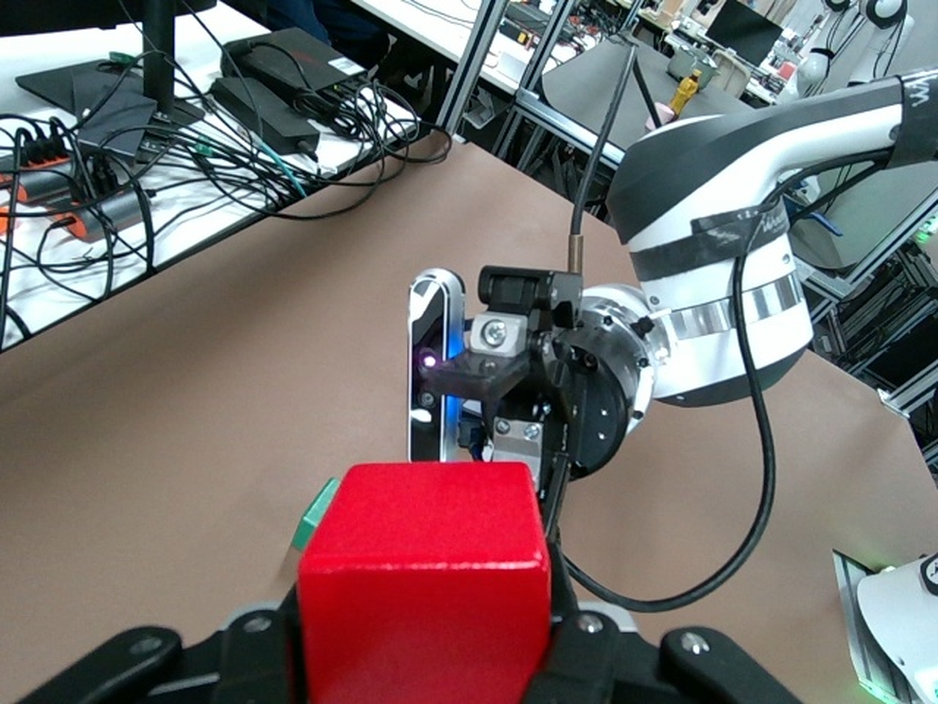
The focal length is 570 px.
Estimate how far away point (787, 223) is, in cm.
34.6
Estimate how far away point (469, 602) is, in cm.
11.0
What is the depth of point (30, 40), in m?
0.90
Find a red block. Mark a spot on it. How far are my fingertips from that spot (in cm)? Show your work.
Where the fingertips would meet: at (437, 573), depth ≈ 16.4 cm
Red block: at (425, 583), depth ≈ 11.0 cm
Ahead = object depth - fingertip depth = 11.0 - 16.4 = -5.4 cm
Right of the fingertips ≈ 0.1 cm
Down from the fingertips ≈ -1.9 cm
Straight-line distance = √(ahead² + right² + down²) = √((-5.4)² + 0.1² + (-1.9)²) = 5.7 cm
